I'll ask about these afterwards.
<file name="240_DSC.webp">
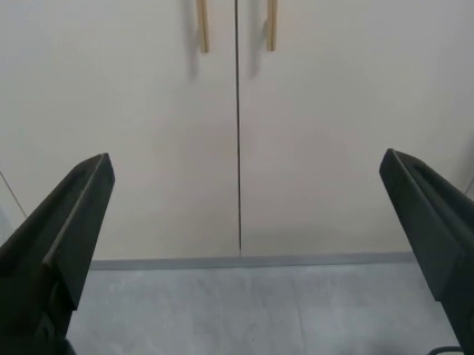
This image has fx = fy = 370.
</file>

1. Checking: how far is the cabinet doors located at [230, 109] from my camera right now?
48.2 cm.
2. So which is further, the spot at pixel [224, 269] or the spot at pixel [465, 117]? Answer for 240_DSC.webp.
The spot at pixel [224, 269].
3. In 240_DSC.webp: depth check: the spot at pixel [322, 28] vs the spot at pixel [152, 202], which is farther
The spot at pixel [152, 202].
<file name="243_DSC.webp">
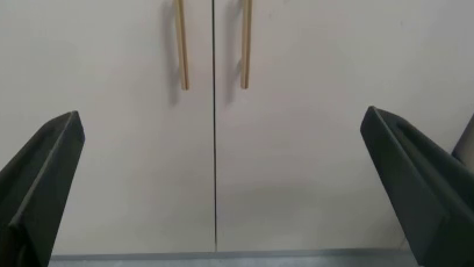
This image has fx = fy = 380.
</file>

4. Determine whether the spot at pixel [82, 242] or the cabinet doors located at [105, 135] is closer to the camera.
The cabinet doors located at [105, 135].
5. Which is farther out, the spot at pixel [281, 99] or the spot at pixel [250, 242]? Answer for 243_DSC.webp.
The spot at pixel [250, 242].
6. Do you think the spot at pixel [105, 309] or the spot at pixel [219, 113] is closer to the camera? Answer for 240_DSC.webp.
The spot at pixel [219, 113].
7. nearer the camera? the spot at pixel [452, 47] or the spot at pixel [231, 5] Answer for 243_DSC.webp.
The spot at pixel [231, 5].
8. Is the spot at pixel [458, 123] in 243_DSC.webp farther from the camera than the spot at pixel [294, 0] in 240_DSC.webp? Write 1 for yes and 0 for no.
1
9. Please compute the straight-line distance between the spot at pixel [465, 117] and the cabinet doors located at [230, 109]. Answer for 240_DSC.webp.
32.2 cm.
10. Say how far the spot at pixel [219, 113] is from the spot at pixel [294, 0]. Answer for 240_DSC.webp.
16.5 cm.
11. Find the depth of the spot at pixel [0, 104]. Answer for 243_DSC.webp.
47.8 cm.
